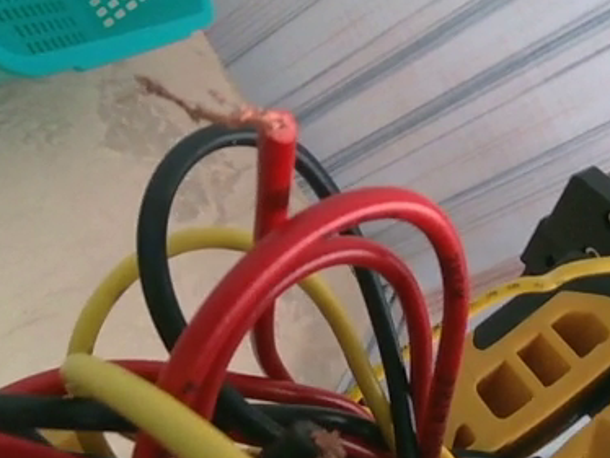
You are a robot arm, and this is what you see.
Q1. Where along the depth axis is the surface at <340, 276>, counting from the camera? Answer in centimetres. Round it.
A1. ~75 centimetres

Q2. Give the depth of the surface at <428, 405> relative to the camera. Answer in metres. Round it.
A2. ~0.11 metres

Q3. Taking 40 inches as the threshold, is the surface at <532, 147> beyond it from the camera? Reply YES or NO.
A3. NO

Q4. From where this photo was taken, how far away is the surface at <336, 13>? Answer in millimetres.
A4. ~739 millimetres

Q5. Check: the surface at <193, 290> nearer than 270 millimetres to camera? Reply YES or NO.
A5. NO

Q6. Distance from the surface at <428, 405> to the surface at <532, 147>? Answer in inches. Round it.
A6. ~26 inches

